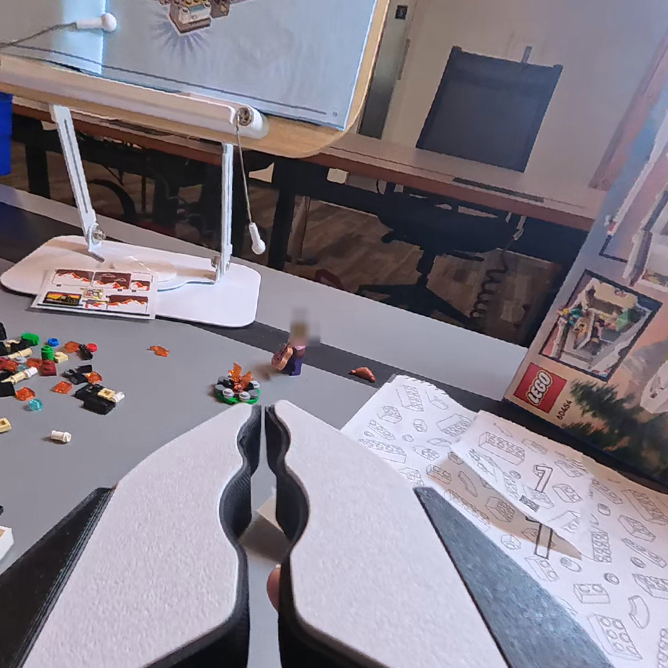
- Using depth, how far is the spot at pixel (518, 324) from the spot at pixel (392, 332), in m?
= 2.479
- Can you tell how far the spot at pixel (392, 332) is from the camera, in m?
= 0.520
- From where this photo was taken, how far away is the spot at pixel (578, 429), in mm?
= 403
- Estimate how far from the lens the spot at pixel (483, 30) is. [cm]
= 584.8
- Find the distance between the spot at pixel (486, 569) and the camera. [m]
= 0.076
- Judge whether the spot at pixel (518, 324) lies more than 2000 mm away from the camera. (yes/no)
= yes
